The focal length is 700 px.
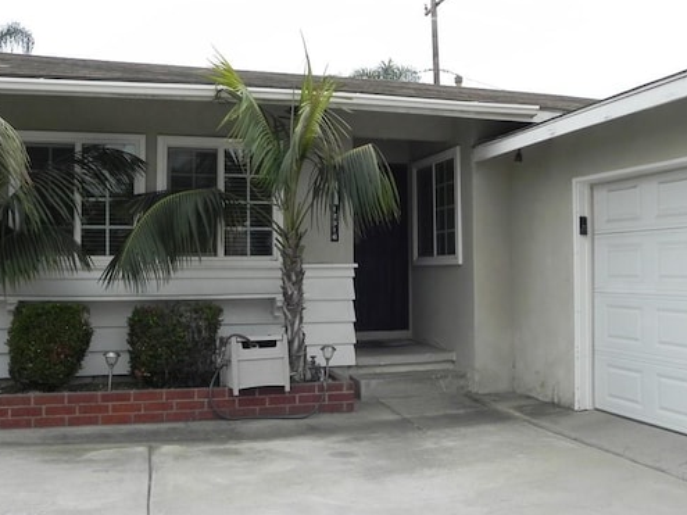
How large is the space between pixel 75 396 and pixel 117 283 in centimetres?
135

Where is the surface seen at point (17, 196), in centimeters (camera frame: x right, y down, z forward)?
(-279, -52, 596)

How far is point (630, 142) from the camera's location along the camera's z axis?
20.2ft

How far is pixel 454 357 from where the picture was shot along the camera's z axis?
26.2 ft

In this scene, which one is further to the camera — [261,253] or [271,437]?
[261,253]

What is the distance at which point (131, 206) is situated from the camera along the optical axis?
6.57m

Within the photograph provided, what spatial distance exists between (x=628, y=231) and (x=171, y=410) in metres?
4.38

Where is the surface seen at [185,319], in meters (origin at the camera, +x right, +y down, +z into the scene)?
(-1.47, 0.58, 6.48)

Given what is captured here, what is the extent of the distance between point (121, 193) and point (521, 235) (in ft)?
13.8

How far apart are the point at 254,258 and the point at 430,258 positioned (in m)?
2.31

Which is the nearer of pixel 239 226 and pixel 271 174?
pixel 271 174

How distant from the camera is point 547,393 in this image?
7.19 metres

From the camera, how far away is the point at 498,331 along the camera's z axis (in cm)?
776

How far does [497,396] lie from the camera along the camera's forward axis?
755cm

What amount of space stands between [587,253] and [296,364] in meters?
2.97

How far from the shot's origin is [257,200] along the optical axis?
7.51 metres

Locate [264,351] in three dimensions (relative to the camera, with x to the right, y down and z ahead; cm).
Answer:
(-71, 85, 628)

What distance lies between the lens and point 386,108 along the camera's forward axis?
22.1 ft

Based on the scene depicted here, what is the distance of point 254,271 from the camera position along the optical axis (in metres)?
7.38

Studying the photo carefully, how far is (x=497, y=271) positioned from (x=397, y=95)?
2.22 m

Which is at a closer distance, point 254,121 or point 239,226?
point 254,121
